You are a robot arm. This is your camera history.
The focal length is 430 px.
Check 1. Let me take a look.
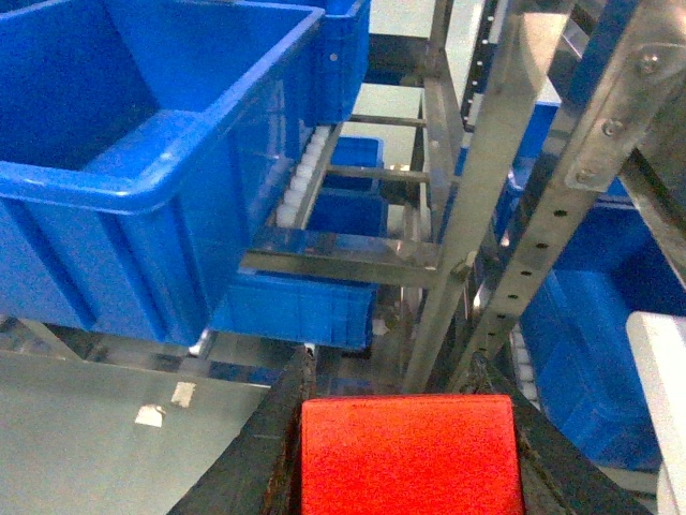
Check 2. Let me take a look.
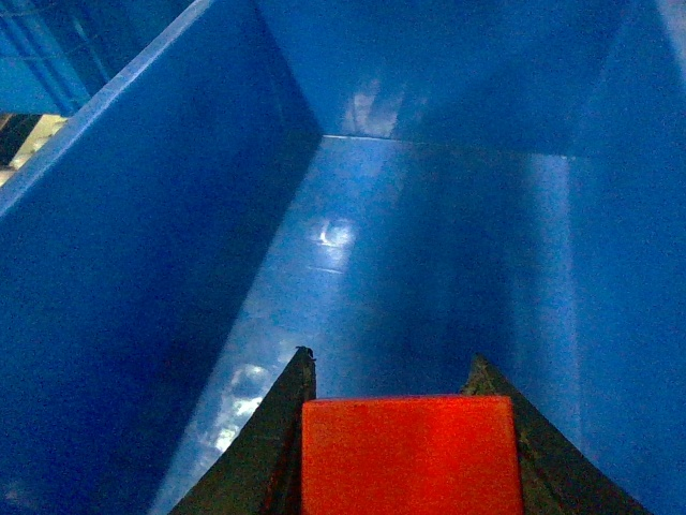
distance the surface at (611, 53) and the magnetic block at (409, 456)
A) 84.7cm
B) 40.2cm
B

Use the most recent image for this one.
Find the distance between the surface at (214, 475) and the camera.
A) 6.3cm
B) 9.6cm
A

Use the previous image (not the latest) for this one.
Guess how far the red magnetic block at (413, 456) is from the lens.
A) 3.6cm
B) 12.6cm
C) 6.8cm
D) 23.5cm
C

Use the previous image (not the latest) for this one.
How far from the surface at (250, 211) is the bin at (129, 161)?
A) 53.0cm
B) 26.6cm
B

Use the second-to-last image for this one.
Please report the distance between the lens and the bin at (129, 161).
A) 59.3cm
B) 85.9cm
A

